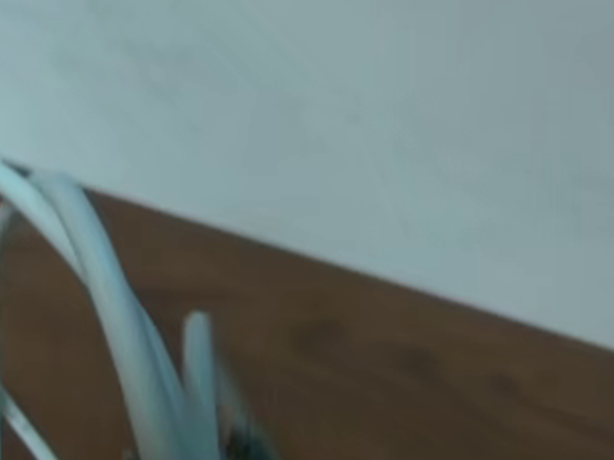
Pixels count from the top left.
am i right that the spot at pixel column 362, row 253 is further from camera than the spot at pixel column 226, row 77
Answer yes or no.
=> yes
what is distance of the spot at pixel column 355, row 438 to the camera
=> ~563 mm
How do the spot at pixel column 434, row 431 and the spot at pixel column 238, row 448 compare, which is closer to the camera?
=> the spot at pixel column 238, row 448
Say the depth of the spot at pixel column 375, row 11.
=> ~540 mm
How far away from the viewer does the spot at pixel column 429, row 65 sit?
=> ~566 mm
